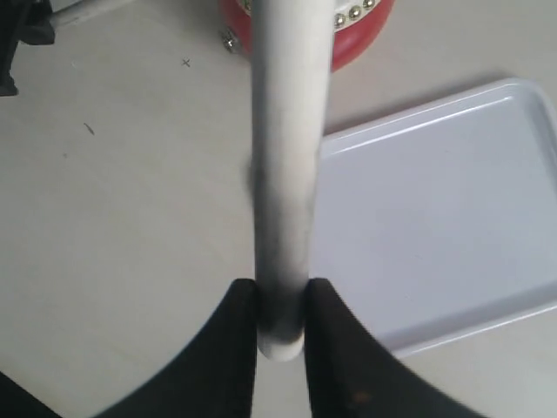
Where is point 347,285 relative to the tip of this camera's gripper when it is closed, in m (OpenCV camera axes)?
(0.059, 0.046, 0.249)

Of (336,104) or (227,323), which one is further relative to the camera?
(336,104)

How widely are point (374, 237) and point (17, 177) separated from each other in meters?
0.323

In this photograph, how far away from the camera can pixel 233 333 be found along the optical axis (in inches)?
3.41

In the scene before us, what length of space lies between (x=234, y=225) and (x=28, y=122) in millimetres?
212

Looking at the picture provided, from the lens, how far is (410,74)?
0.384 m

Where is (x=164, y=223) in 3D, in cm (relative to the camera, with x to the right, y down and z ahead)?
(-10.1, 2.8, 38.2)

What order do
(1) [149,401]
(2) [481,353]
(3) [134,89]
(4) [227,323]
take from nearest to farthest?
(1) [149,401], (4) [227,323], (2) [481,353], (3) [134,89]

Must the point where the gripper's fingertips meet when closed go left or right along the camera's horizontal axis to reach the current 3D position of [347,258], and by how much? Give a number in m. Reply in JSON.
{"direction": "right", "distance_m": 0.059}

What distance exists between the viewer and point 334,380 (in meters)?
0.073

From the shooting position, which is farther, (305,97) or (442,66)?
(442,66)

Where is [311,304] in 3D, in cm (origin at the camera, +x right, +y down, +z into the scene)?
(0.8, 2.6, 10.1)

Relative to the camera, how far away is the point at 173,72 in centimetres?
39.5

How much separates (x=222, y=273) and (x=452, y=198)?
0.211 m

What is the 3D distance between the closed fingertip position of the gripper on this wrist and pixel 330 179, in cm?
26.5

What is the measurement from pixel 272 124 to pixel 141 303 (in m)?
0.333

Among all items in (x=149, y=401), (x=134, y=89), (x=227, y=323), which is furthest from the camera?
(x=134, y=89)

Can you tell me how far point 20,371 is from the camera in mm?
376

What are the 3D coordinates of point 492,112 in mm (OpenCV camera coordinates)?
(188, -69, 378)

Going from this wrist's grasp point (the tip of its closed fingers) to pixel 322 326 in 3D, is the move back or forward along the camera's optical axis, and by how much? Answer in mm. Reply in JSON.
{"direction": "back", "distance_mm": 30}

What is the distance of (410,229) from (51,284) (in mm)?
317

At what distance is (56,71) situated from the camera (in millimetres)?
399

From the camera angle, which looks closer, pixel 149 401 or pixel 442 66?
pixel 149 401

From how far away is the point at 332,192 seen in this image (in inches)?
14.81

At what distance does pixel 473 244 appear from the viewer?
36.9 cm

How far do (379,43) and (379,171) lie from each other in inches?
4.60

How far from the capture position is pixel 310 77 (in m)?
0.081
